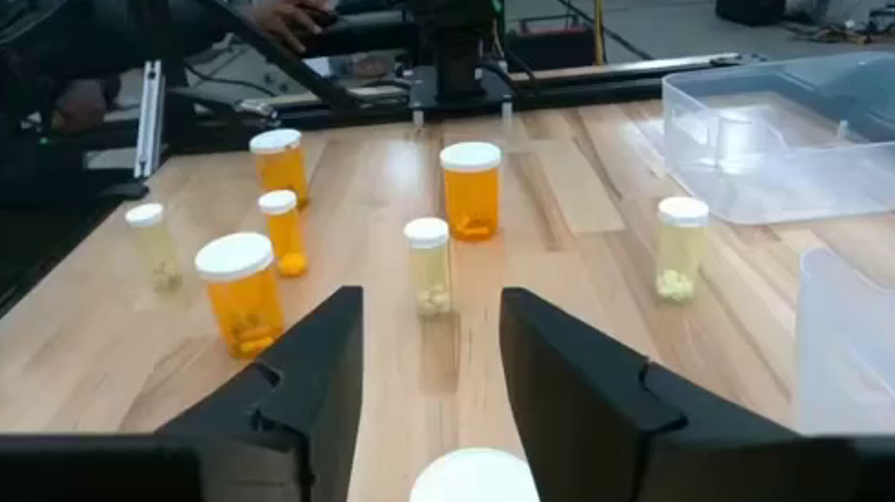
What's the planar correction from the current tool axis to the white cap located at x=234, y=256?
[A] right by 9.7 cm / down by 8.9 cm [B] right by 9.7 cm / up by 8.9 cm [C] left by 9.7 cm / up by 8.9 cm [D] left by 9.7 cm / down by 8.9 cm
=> [D]
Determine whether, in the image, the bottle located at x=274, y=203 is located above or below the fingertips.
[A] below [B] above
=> [B]
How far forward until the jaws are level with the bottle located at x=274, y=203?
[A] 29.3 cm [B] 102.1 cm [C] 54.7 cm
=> [A]
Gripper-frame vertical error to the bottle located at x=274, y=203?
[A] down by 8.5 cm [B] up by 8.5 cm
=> [A]
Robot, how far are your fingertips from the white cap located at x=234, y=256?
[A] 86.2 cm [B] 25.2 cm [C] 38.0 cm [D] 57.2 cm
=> [B]
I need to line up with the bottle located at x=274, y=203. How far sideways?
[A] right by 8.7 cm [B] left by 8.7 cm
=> [B]
